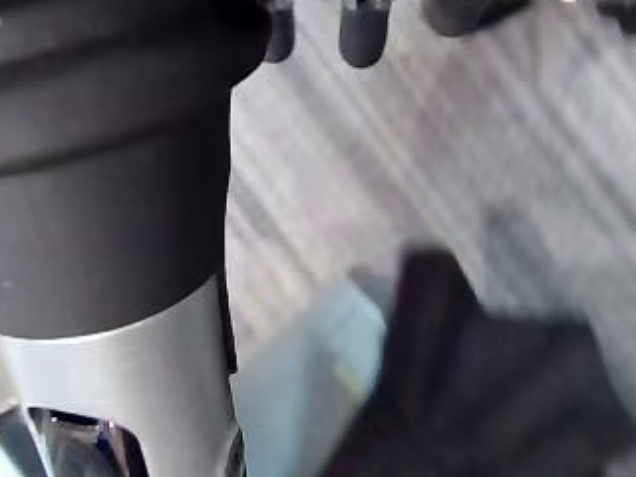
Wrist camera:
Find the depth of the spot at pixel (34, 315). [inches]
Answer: Its depth is about 2.4 inches.
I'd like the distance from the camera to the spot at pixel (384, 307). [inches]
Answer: 21.6 inches, roughly.
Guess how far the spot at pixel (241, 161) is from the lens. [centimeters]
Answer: The depth is 57.6 centimeters.
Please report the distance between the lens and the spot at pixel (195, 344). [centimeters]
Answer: About 7.1 centimeters.
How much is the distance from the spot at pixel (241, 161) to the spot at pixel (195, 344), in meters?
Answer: ~0.516 meters
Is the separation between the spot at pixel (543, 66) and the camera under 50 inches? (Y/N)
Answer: Y
